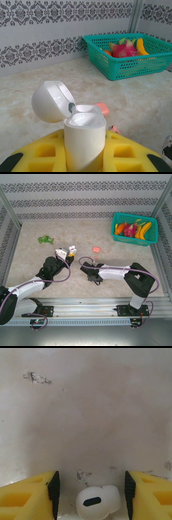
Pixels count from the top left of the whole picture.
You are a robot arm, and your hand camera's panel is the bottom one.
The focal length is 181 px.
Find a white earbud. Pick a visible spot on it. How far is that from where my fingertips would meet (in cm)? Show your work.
Where the fingertips would meet: pixel (93, 480), depth ≈ 9.3 cm
White earbud: pixel (98, 501), depth ≈ 8.7 cm
Ahead = object depth − fingertip depth = 8.7 − 9.3 = -0.6 cm
Right of the fingertips ≈ 0.3 cm
Down from the fingertips ≈ 0.8 cm
Total distance = √(ahead² + right² + down²) = √((-0.6)² + 0.3² + 0.8²) = 1.0 cm
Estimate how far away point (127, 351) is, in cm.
8.5
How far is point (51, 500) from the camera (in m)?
0.08
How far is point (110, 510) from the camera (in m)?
0.09
